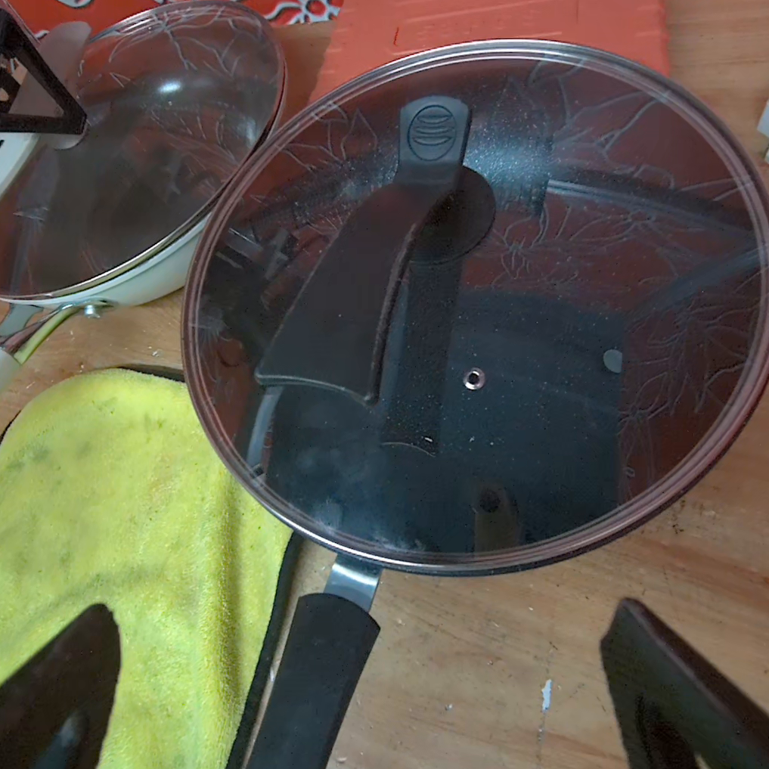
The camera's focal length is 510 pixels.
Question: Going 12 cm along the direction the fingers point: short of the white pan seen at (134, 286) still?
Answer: Yep

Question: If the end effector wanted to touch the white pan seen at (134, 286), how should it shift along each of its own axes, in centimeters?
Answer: 16.9 cm left; 4.4 cm down; 28.1 cm forward

